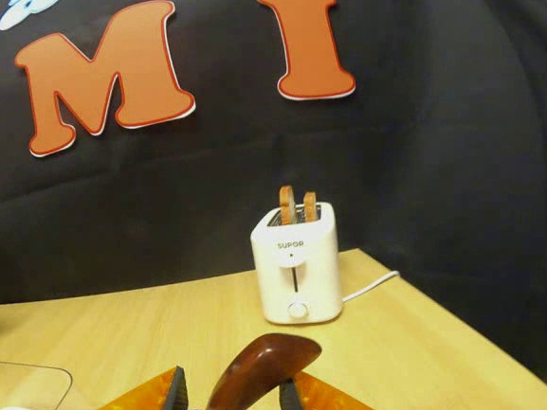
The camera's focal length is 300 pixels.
Between the light wooden table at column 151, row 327 and the white toaster, the one lying at greater depth is the light wooden table.
Side to side, the width of the white toaster is about 12 cm.
